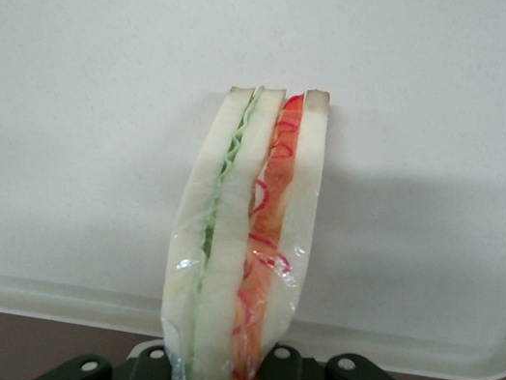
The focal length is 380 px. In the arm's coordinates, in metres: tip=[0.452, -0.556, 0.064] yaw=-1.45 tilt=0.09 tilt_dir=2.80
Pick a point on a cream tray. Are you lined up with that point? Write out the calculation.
Cream tray: pixel (448, 326)
Spot straight below the gripper: (239, 271)
Offset right in the image ≈ 0.124 m
Offset up in the image ≈ -0.035 m
Image right, in the arm's axes = (cos(yaw), sin(yaw)) = (cos(-1.45), sin(-1.45)) = (0.121, -0.993)
Image up, in the arm's axes = (-sin(yaw), cos(yaw)) = (0.993, 0.121)
Move = offset right × image right + offset up × image up = 0.124 × (0.121, -0.993) + (-0.035) × (0.993, 0.121) = (-0.020, -0.127) m
Target = tip + move = (0.452, -0.556) + (-0.020, -0.127) = (0.432, -0.683) m
Length of the move = √((-0.020)² + (-0.127)²) = 0.129 m
Lined up (within 0.02 m)? 0.129 ≥ 0.02, so no
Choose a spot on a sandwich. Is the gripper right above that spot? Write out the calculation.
Sandwich: pixel (240, 258)
Spot straight below the gripper: (239, 271)
Offset right in the image ≈ 0.009 m
Offset up in the image ≈ 0.046 m
Image right, in the arm's axes = (cos(yaw), sin(yaw)) = (cos(-1.45), sin(-1.45)) = (0.121, -0.993)
Image up, in the arm's axes = (-sin(yaw), cos(yaw)) = (0.993, 0.121)
Move = offset right × image right + offset up × image up = 0.009 × (0.121, -0.993) + 0.046 × (0.993, 0.121) = (0.047, -0.003) m
Target = tip + move = (0.452, -0.556) + (0.047, -0.003) = (0.499, -0.559) m
Length of the move = √(0.047² + (-0.003)²) = 0.047 m
Lined up (within 0.02 m)? 0.047 ≥ 0.02, so no
